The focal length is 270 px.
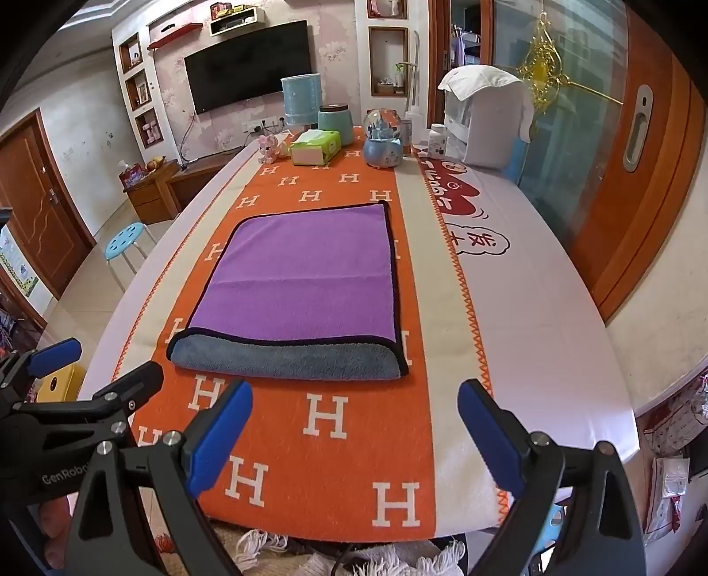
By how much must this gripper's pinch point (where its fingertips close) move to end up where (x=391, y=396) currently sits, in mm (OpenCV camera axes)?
(37, 60, 142)

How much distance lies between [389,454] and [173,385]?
27.6cm

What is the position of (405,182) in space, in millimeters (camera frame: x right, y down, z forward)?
(114, -275, 562)

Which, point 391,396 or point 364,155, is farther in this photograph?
point 364,155

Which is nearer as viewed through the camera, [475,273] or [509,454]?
[509,454]

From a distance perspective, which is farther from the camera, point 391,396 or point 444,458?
point 391,396

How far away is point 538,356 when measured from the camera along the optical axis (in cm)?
28.5

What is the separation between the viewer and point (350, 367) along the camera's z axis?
10.86 inches

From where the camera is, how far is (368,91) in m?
1.616

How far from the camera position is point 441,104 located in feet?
4.205

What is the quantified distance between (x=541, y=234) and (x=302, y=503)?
0.594 metres

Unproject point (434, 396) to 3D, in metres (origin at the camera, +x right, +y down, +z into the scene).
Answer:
(0.085, 0.097, 0.269)

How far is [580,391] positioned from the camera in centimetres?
24.7

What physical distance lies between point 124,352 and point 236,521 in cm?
31.7

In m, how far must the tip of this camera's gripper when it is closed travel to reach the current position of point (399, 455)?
0.156

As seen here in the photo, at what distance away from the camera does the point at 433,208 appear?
0.491 m

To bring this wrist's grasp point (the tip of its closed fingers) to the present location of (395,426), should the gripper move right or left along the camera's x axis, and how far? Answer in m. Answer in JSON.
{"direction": "right", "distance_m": 0.040}

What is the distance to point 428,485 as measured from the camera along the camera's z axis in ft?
0.686

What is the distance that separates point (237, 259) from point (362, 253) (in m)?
0.207

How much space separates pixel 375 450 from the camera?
0.237 meters

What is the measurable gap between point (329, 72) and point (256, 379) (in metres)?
2.284

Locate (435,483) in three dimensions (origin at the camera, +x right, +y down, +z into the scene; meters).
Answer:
(0.077, 0.170, 0.210)

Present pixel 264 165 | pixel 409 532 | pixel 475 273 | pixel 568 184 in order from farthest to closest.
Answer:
pixel 264 165, pixel 568 184, pixel 475 273, pixel 409 532

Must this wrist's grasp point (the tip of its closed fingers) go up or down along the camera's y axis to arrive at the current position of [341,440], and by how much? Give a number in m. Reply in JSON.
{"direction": "down", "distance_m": 0.097}

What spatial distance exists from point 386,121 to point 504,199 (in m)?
0.334

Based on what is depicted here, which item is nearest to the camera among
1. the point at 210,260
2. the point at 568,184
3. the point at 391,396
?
the point at 391,396

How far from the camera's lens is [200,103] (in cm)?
160.0
